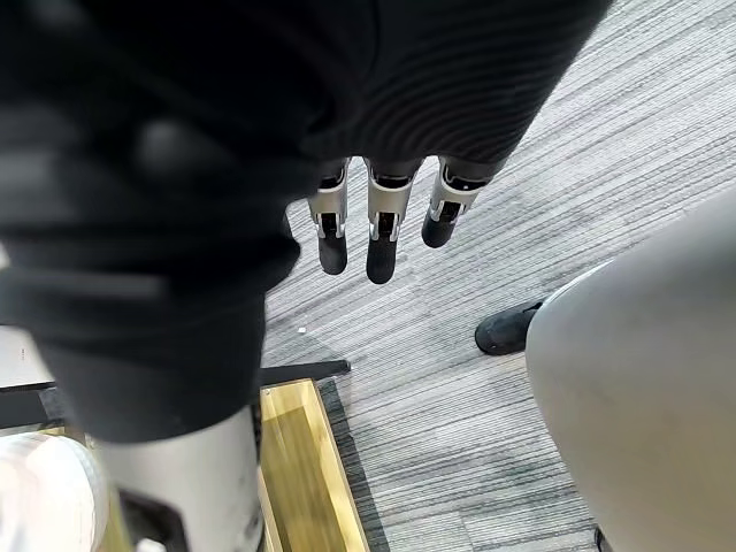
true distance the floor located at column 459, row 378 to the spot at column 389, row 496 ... 23.9 centimeters.
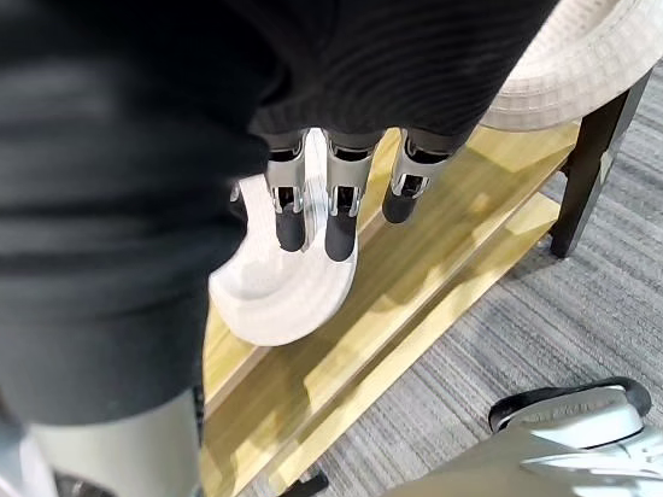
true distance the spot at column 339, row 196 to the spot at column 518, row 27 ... 9.9 centimeters.
